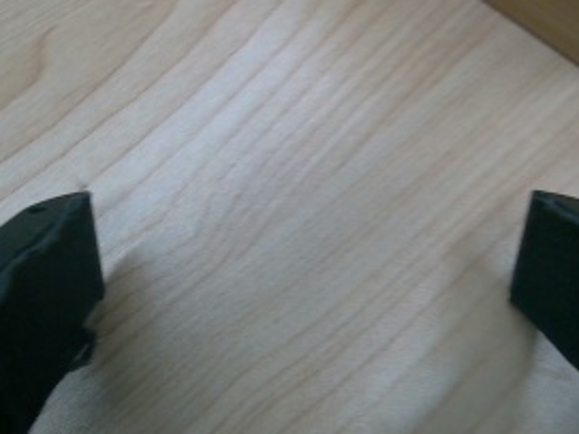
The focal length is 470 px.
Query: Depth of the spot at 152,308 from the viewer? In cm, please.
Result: 9.5 cm
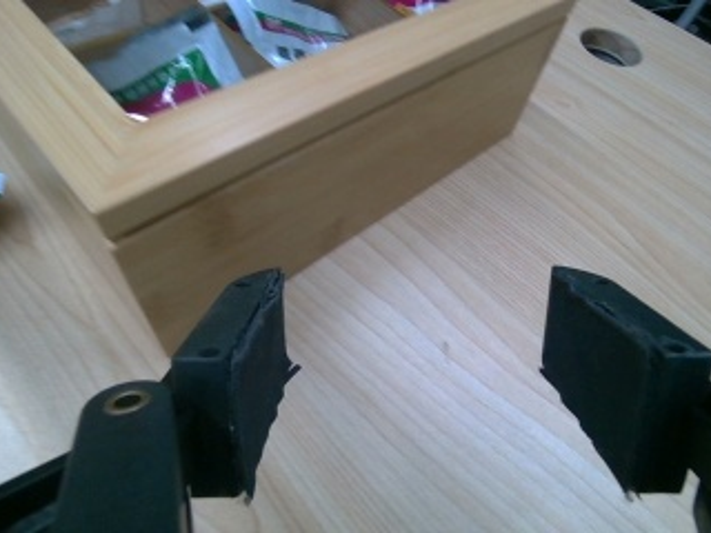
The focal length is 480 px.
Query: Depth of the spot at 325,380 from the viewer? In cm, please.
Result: 19.3 cm
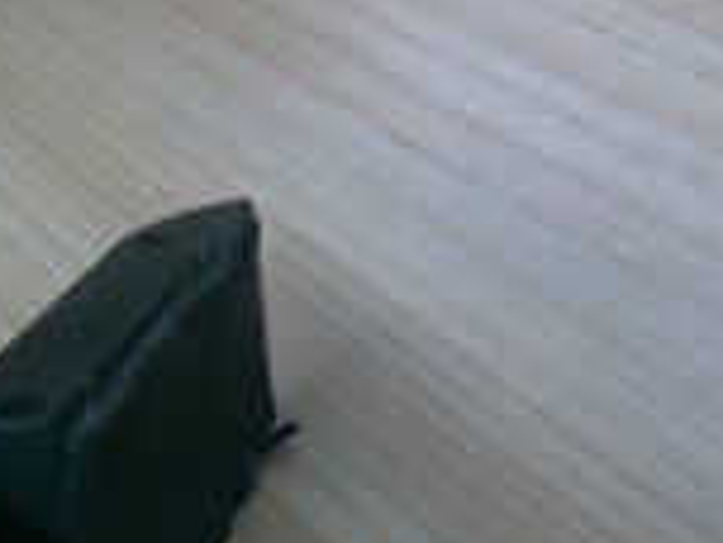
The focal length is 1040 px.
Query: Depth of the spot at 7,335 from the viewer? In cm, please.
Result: 11.6 cm
